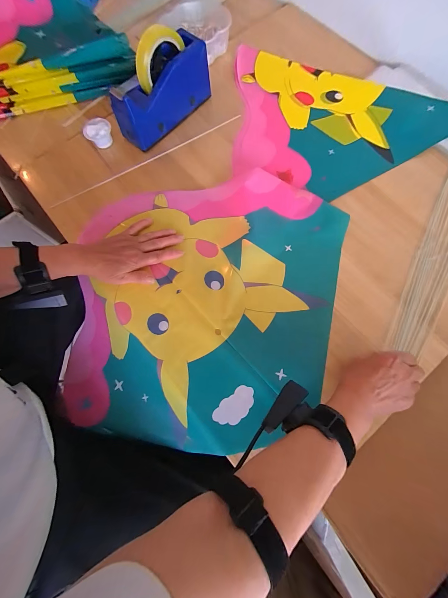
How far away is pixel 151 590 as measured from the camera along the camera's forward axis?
14.2 cm

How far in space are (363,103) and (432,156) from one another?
0.587ft

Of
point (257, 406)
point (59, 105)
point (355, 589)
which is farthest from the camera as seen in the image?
point (355, 589)

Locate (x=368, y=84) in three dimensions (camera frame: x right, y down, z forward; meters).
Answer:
(0.313, -0.462, 0.516)

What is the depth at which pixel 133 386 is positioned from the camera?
42.2 centimetres

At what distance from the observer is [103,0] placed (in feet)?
2.21

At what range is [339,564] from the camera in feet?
2.34

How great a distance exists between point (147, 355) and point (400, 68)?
2.559ft

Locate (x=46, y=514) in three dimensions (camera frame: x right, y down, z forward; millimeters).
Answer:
(-144, 175, 194)

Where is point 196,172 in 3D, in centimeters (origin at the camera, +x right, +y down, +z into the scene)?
(-5.4, -25.2, 47.7)

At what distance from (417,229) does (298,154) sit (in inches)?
10.36

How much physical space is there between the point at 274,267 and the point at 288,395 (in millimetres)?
209

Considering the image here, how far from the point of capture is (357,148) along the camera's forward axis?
19.11 inches

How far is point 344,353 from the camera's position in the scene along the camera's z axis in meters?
0.38

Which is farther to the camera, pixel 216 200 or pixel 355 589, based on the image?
pixel 355 589

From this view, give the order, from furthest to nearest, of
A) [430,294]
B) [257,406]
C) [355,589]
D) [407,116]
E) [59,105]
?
[355,589] > [59,105] > [407,116] > [430,294] > [257,406]

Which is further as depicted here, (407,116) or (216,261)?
(407,116)

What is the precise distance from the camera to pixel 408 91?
496 mm

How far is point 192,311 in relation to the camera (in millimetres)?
404

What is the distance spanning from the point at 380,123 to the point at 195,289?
1.711 ft

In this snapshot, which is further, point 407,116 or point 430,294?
point 407,116

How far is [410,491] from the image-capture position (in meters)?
0.35

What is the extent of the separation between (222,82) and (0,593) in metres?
0.79
